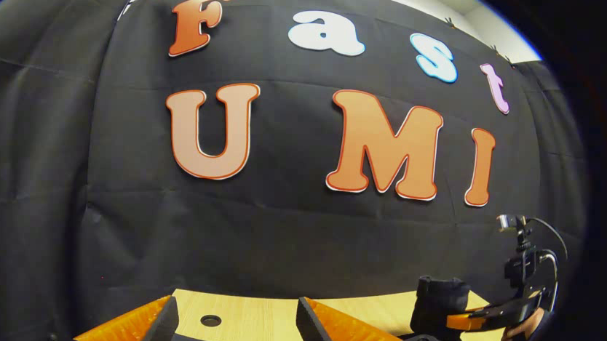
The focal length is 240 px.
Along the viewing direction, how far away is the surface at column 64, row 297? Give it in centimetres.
28.9 cm from the camera.
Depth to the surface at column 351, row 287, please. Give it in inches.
The camera is 25.4 in from the surface at column 351, row 287.
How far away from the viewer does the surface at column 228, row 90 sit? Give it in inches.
Depth: 24.5 in.
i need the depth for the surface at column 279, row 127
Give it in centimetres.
It's about 63.2 cm away.
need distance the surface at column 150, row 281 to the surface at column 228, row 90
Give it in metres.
0.748 m or so.
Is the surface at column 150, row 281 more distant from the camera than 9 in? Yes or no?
Yes.
